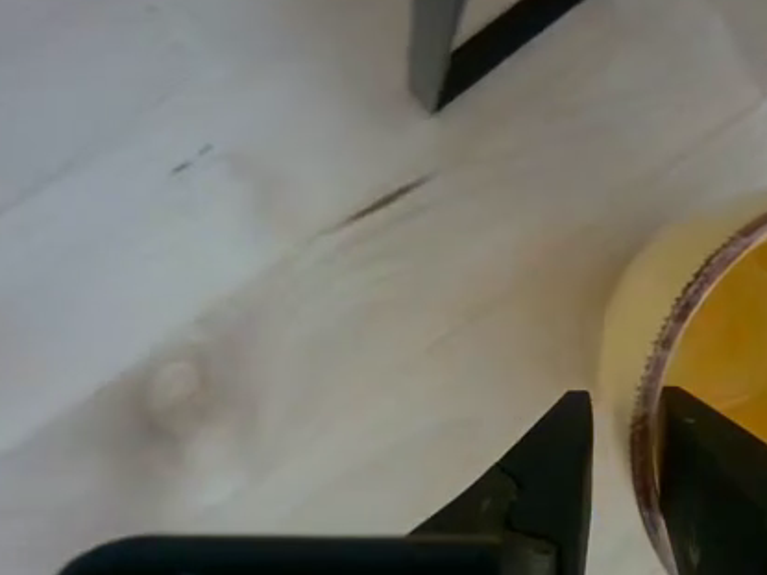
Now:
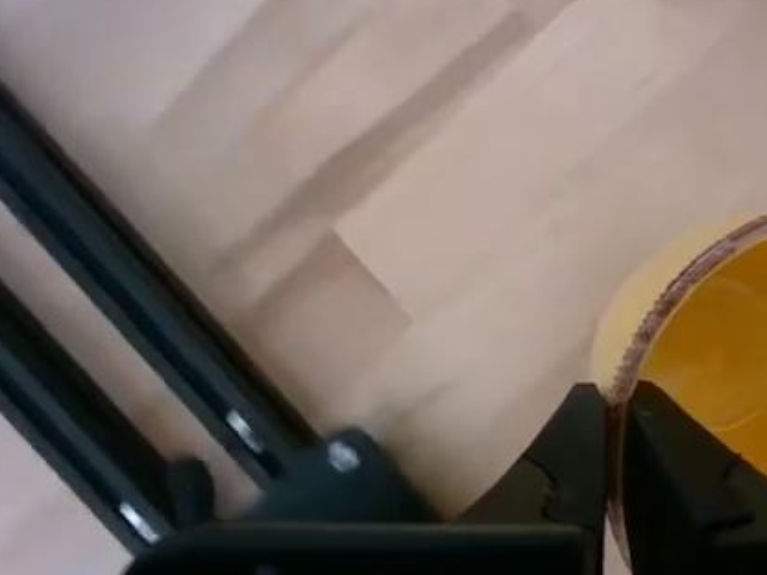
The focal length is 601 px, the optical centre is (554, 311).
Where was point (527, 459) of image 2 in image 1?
on the gripper
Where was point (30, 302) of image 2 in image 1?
out of view
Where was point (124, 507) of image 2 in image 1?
out of view
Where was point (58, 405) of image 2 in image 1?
out of view
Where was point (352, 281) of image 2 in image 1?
out of view
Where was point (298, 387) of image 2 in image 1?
out of view
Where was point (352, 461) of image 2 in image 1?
out of view
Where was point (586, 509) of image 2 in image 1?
on the gripper
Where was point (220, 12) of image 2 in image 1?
out of view
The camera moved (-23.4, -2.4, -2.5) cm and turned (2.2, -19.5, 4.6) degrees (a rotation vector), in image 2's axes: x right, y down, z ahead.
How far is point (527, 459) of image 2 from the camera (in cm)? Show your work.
Same point in image 1: it moves with the camera, so can't triangulate
Depth ~ 7.4 cm
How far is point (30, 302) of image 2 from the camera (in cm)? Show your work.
Same point in image 1: out of view, so can't triangulate
Depth ~ 23.4 cm
